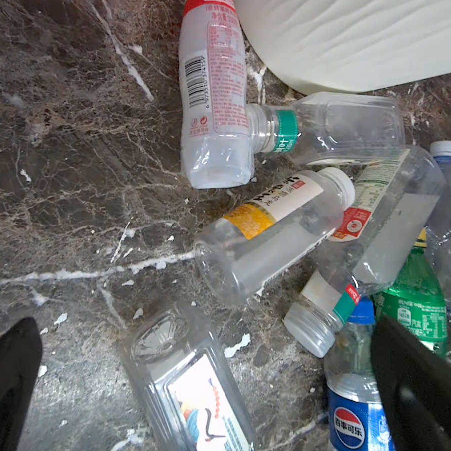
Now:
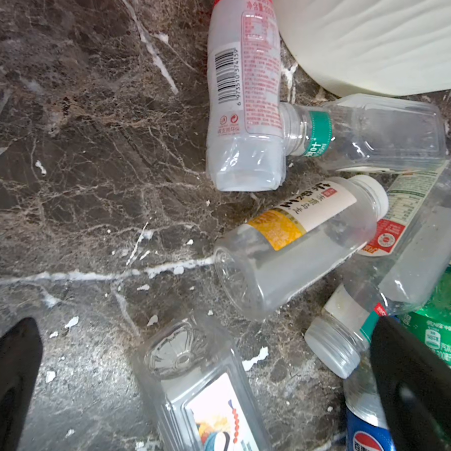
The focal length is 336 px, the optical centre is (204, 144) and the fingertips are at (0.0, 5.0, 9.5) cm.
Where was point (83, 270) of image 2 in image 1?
[69, 269]
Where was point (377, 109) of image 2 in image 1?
[340, 105]
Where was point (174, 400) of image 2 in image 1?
[157, 380]
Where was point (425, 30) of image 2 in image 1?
[372, 31]
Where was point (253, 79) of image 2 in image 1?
[219, 83]
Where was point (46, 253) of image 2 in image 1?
[33, 255]
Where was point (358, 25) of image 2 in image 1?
[314, 29]
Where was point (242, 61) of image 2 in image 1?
[209, 67]
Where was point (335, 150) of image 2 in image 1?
[303, 146]
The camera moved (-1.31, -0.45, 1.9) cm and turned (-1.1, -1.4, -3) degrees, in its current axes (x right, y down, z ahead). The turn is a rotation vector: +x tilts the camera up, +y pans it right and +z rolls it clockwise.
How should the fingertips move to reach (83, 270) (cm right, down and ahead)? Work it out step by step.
In image 1: (69, 269)
Lens distortion: small
Without the rotation = (69, 269) rotated by (1.1, 1.4, 3) degrees = (73, 254)
Disparity in y = 254 - 270 = -16 px
Pixels from centre = 254 - 144 = 110 px
Depth = (focal length · move down - pixels from centre · move ahead) / disparity = (336 · (-0.45) - 110 · 1.9) / (-16) = (-151.2 - 209) / (-16) = -360.2 / (-16) = 22.5 cm
Right of the camera ≈ -8.1 cm
Down from the camera ≈ 7.9 cm
From the fingertips = (right, down, depth) - fingertips = (-8.1, 7.9, 22.5) - (0.0, 5.0, 9.5) = (-8.1, 2.9, 13.0) cm
Between the fingers? no
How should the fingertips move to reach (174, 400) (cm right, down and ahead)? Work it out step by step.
In image 1: (157, 380)
Lens distortion: small
Without the rotation = (157, 380) rotated by (1.1, 1.4, 3) degrees = (154, 367)
Disparity in y = 367 - 400 = -33 px
Pixels from centre = 367 - 144 = 223 px
Depth = (focal length · move down - pixels from centre · move ahead) / disparity = (336 · (-0.45) - 223 · 1.9) / (-33) = (-151.2 - 423.7) / (-33) = -574.9 / (-33) = 17.4 cm
Right of the camera ≈ -1.5 cm
Down from the camera ≈ 12.4 cm
From the fingertips = (right, down, depth) - fingertips = (-1.5, 12.4, 17.4) - (0.0, 5.0, 9.5) = (-1.5, 7.4, 7.9) cm
Between the fingers? no
